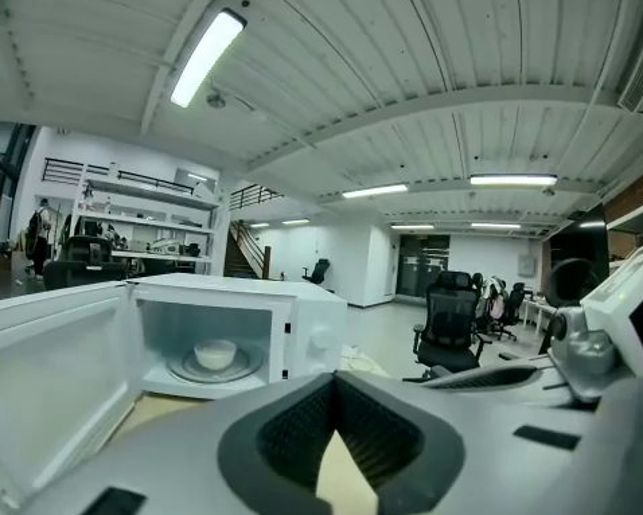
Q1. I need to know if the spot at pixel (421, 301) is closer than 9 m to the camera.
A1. yep

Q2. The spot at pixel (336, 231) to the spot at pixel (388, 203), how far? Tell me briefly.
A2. Just about 1.55 m.

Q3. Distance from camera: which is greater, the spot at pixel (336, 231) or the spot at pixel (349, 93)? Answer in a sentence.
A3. The spot at pixel (336, 231) is the farther one.

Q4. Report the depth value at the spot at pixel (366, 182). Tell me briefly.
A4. Maybe 4.13 m.

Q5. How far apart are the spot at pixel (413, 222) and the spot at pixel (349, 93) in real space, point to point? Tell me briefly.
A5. Somewhere around 4.20 m.

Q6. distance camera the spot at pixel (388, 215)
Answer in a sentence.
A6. It's 5.55 m away.

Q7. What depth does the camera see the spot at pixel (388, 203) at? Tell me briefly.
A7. Looks like 5.03 m.

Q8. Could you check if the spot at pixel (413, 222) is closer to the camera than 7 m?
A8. yep

